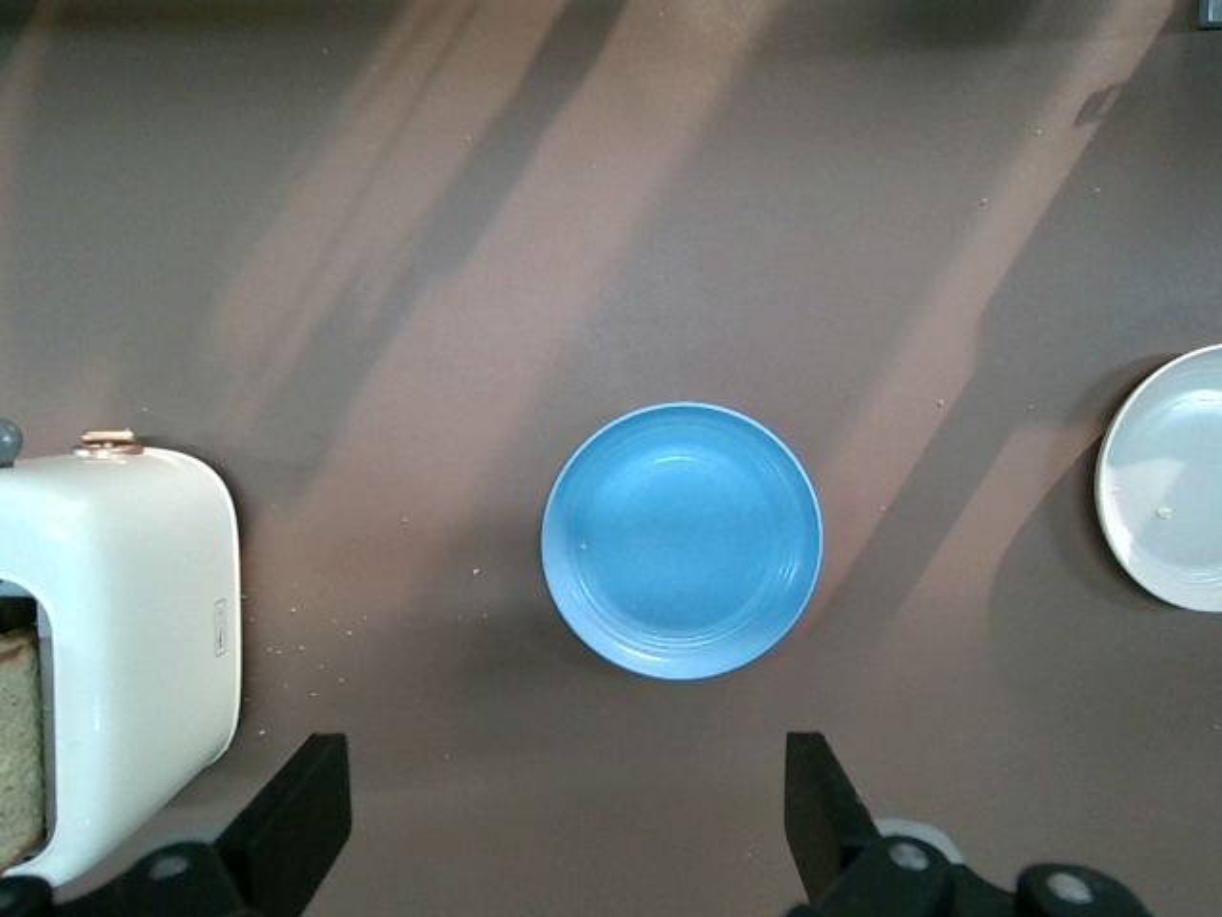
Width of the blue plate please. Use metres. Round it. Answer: ~0.20 metres
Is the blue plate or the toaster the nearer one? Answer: the toaster
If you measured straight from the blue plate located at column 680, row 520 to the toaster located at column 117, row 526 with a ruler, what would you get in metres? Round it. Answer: ~0.35 metres
